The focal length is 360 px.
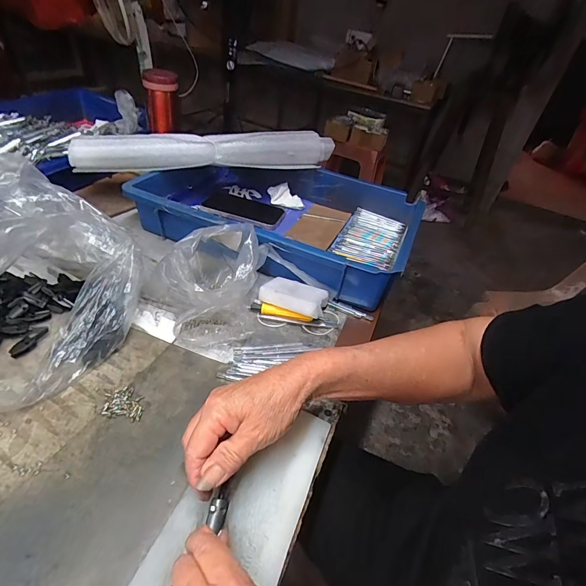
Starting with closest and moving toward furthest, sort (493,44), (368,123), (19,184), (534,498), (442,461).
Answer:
1. (534,498)
2. (19,184)
3. (442,461)
4. (493,44)
5. (368,123)

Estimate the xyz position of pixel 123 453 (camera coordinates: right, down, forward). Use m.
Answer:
(-0.151, 0.142, 0.319)

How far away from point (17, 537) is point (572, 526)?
358mm

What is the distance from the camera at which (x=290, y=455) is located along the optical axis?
0.327m

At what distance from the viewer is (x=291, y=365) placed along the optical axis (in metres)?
0.297

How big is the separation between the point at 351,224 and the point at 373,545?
0.482 metres

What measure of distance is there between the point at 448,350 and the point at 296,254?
0.228 m

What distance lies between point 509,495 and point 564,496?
0.032 meters

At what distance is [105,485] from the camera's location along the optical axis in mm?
298

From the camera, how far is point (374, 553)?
36.2 centimetres

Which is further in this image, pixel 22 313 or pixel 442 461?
pixel 442 461

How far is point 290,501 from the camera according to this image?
0.985ft

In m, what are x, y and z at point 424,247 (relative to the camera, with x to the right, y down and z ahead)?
(0.634, -0.219, 1.732)

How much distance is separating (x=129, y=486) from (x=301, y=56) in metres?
1.793

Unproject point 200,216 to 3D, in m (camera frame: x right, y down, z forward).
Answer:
(-0.129, -0.107, 0.500)

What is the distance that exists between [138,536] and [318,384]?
17.9 cm

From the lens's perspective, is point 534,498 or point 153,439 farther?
point 153,439

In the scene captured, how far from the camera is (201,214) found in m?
0.499

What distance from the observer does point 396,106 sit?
1.541 meters

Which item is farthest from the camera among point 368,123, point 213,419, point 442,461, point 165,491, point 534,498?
point 368,123

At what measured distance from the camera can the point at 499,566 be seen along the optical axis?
0.656 ft

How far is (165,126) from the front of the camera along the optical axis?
2.225 feet

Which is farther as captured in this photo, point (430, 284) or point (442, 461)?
point (430, 284)
